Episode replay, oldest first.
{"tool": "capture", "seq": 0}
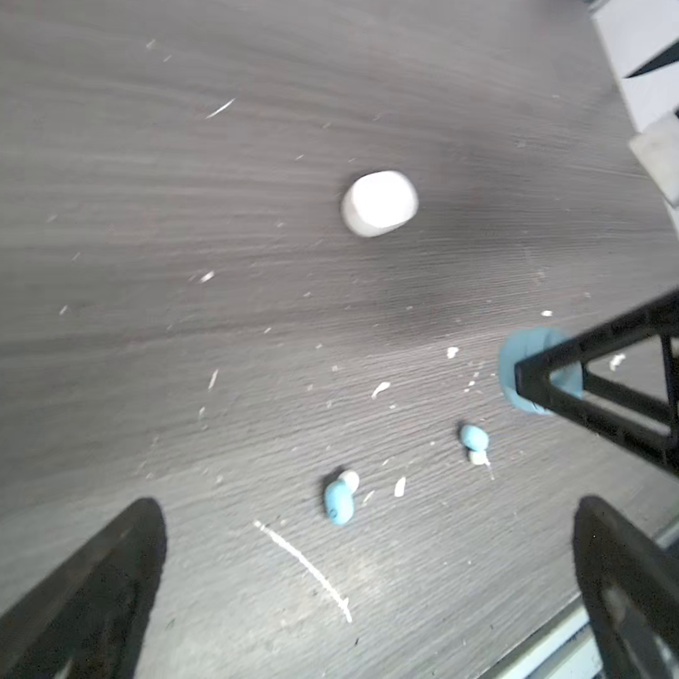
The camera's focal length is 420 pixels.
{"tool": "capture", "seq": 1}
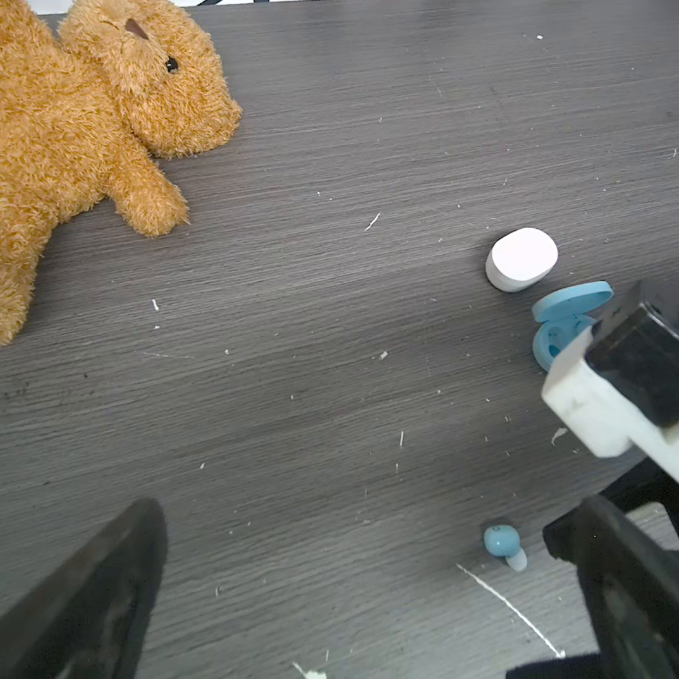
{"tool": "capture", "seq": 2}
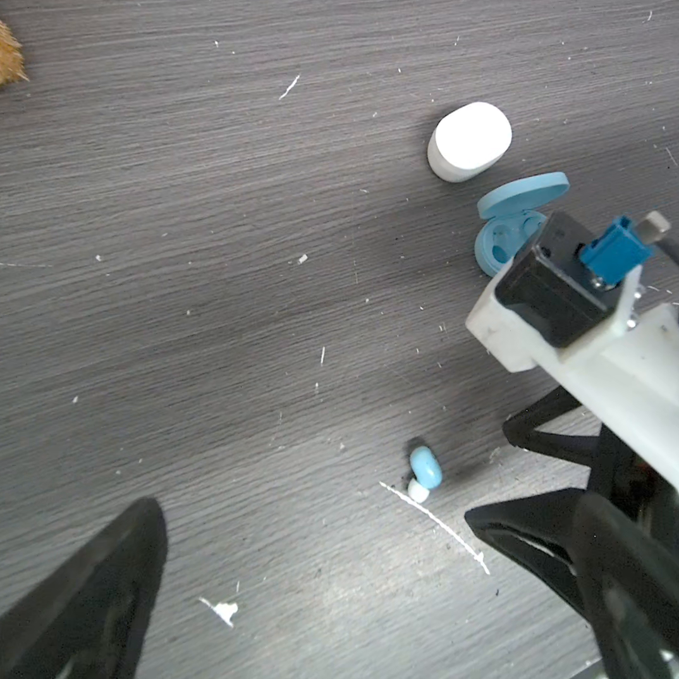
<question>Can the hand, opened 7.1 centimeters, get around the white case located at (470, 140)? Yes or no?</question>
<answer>Yes.</answer>
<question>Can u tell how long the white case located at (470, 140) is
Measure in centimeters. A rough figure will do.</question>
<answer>Approximately 6 centimeters.</answer>
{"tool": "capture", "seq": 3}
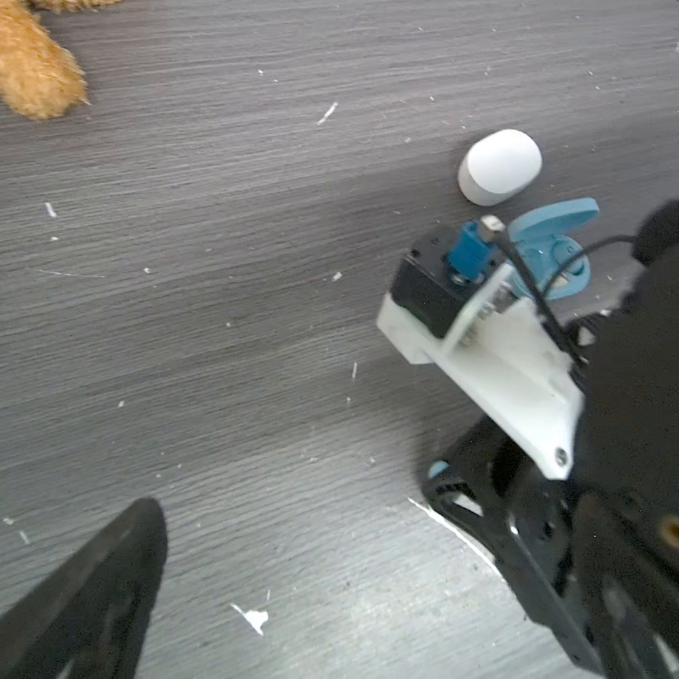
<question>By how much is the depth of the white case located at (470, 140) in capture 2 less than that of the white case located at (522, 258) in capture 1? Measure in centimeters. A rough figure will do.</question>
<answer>6 centimeters.</answer>
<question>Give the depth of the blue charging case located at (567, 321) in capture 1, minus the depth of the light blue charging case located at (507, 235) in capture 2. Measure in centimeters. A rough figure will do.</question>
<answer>4 centimeters.</answer>
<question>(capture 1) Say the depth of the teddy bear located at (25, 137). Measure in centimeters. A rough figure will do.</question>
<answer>Approximately 29 centimeters.</answer>
